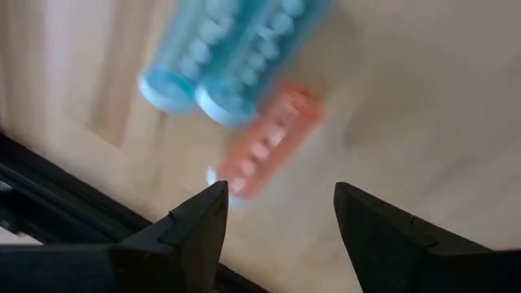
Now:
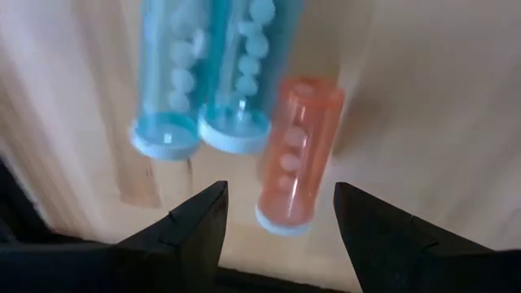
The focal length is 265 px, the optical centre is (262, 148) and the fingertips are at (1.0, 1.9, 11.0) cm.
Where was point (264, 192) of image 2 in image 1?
[224, 163]
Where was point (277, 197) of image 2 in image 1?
[233, 173]
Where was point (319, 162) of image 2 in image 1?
[281, 158]
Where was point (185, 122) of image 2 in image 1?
[184, 85]
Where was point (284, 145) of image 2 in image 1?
[259, 134]
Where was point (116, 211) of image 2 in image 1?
[76, 134]
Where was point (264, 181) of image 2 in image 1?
[228, 155]
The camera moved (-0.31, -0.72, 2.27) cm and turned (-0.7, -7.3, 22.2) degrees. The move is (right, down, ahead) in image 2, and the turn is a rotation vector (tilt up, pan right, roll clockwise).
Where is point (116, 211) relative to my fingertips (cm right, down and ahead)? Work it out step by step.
Same point in image 1: (76, 134)
Lens distortion: small
Corrected for the turn = (76, 134) rotated by (0.7, 7.3, -22.2) degrees = (129, 192)
Parallax in y = 192 - 211 = -19 px
Pixels from centre = 192 - 148 = 44 px
Depth = (focal length * move down - pixels from centre * move ahead) / parallax = (265 * (-0.72) - 44 * 2.27) / (-19) = (-190.8 - 99.88) / (-19) = -290.68 / (-19) = 15.3 cm
Right of the camera ~ -8.6 cm
Down from the camera ~ 3.7 cm
Offset = (right, down, depth) - fingertips = (-8.6, 3.7, 15.3) - (1.0, 1.9, 11.0) = (-9.6, 1.8, 4.3) cm
Is that point where the fingertips would close? no
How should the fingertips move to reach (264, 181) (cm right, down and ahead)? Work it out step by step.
Same point in image 1: (228, 155)
Lens distortion: small, but there's too little parallax to triangulate reliably
Estimated depth ~ 11.5 cm
Right of the camera = (x - centre x) * depth / focal length = (264 - 262) * 11.5 / 265 = 0.1 cm
Down from the camera = (y - centre y) * depth / focal length = (181 - 148) * 11.5 / 265 = 1.4 cm
Offset = (right, down, depth) - fingertips = (0.1, 1.4, 11.5) - (1.0, 1.9, 11.0) = (-0.9, -0.5, 0.5) cm
Is that point where the fingertips would close? maybe
